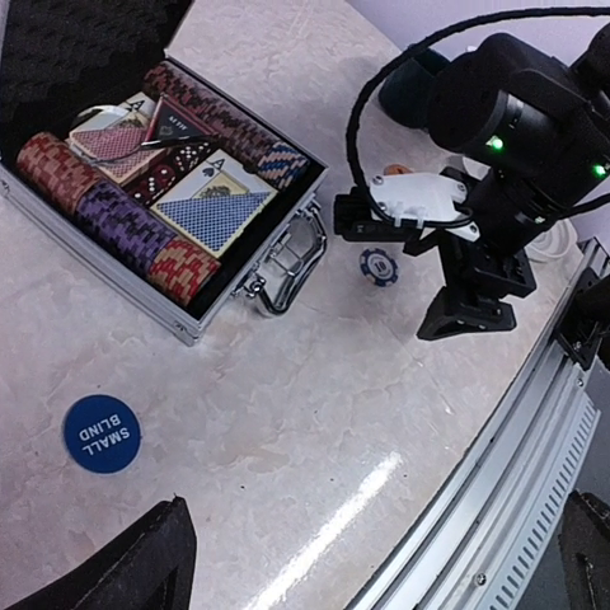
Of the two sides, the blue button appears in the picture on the left.
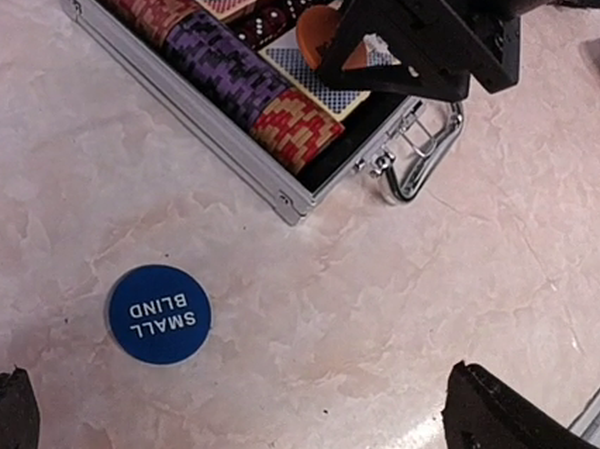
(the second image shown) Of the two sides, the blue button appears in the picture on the left.
